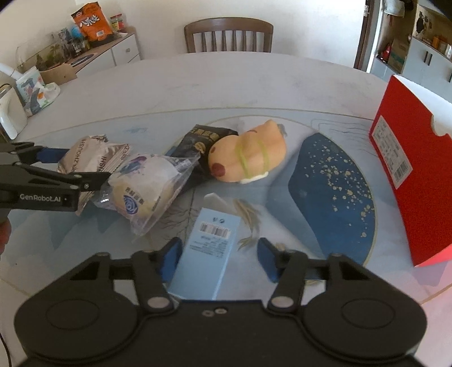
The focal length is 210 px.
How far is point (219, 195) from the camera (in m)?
0.20
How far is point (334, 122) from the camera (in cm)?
27.4
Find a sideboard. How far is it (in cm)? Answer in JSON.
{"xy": [96, 52], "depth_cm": 60.3}
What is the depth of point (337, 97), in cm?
32.2
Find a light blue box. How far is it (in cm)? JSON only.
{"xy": [208, 248], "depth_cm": 12.9}
